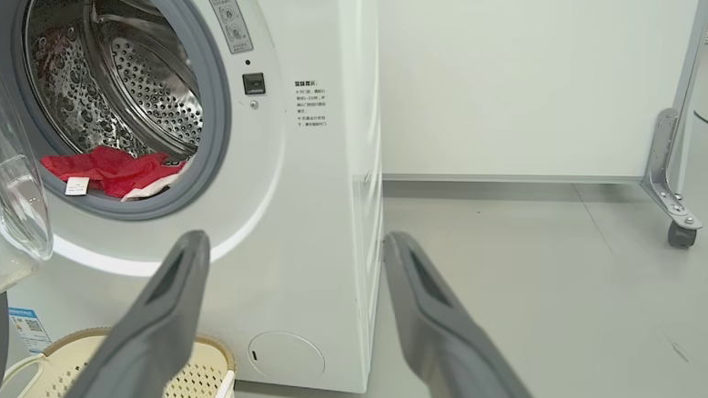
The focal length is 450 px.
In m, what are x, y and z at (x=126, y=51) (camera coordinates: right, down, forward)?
(-0.366, -0.240, 0.683)

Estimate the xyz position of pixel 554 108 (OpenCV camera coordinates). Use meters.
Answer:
(0.375, -0.172, 0.939)

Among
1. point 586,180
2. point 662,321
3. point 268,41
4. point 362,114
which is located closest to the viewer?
point 268,41

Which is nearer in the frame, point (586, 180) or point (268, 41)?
point (268, 41)

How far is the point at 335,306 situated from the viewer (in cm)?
50.8

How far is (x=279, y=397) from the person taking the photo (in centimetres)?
59.4

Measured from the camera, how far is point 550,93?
926mm

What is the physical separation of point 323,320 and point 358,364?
0.259 ft

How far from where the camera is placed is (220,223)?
48.1 centimetres

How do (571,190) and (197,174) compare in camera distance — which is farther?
(571,190)

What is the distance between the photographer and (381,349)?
67.2 centimetres

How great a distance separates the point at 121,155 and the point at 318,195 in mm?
298

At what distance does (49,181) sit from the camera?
19.13 inches

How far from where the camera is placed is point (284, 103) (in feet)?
1.320

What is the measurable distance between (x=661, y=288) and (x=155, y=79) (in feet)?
2.838

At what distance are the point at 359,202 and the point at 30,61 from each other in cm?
44.5

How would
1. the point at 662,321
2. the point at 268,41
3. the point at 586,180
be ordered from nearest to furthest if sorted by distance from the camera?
the point at 268,41
the point at 662,321
the point at 586,180

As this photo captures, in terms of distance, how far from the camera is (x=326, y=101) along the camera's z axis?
391 millimetres

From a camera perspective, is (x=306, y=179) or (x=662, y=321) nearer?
(x=306, y=179)

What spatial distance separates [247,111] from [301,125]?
5.6 centimetres

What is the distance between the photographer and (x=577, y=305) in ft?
2.451

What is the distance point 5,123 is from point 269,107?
0.230 meters

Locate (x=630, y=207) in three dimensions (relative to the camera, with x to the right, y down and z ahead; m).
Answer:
(0.540, 0.017, 0.996)
